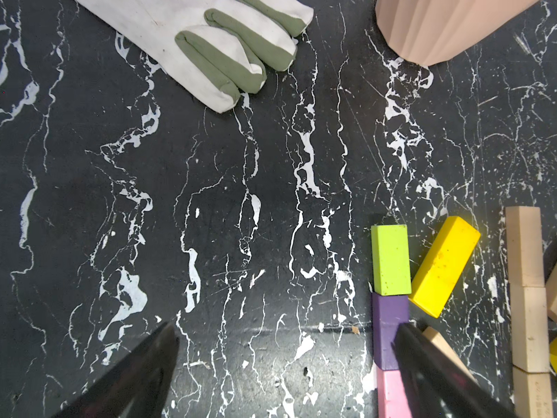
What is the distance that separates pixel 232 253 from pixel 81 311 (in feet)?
0.44

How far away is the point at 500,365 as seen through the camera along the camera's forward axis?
0.747 feet

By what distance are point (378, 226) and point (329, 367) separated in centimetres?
13.1

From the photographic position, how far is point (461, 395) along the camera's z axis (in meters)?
0.06

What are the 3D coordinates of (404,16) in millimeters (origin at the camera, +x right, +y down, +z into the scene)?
(115, -164, 204)

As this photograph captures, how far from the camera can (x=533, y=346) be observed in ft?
0.71

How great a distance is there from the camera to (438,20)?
18.4 centimetres

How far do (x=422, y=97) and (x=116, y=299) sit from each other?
353mm

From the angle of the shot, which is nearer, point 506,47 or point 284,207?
point 284,207

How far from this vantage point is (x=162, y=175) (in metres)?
0.22

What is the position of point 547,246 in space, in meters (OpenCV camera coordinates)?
(0.294, 0.038, 0.240)

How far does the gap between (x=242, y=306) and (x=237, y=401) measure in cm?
7.6

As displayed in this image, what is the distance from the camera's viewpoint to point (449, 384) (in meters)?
0.06

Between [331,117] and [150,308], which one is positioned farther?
[331,117]

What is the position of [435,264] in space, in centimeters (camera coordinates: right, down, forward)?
(15.1, 5.0, 21.6)

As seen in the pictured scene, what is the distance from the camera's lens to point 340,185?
0.761ft

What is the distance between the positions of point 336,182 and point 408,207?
0.08 m

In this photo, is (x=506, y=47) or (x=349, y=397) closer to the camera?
(x=349, y=397)

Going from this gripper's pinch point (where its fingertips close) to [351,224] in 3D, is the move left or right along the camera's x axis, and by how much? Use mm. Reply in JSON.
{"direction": "right", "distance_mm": 68}

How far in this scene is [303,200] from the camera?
9.01 inches

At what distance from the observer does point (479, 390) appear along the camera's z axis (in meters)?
0.06

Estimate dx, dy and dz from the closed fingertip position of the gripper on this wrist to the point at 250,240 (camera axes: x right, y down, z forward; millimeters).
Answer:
(-31, -21, 127)

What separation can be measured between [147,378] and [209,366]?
0.514 ft

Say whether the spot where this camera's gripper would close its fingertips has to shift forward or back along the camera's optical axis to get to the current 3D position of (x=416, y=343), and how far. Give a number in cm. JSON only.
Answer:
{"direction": "back", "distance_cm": 1.7}

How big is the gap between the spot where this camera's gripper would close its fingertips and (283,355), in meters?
0.14
